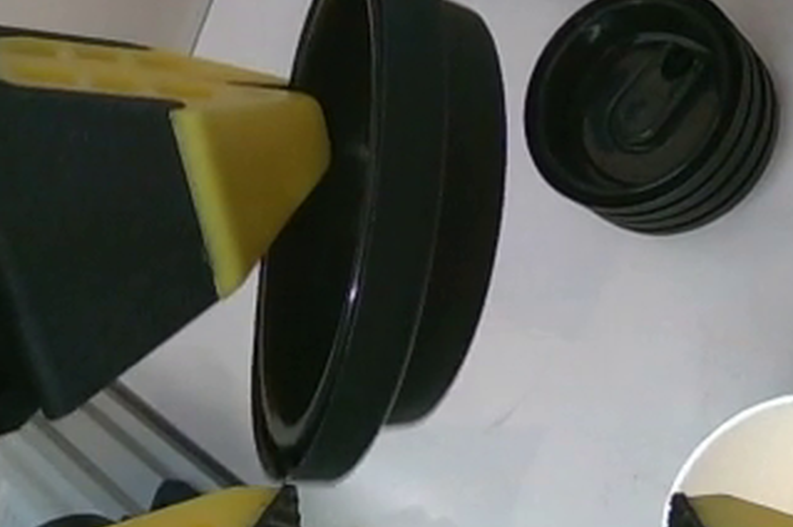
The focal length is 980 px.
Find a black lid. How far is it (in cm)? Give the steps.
Location: (650, 105)
Opposite edges: (563, 25), (739, 201)
Span in the image = sqrt((739 - 563)^2 + (201 - 25)^2) = 249 px
True span: about 9.7 cm
Depth = focal length * true span / span in the image = 980 * 9.7 / 249 = 38.2 cm
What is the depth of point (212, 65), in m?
0.197
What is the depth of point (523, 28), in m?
0.475
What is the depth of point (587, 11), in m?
0.387
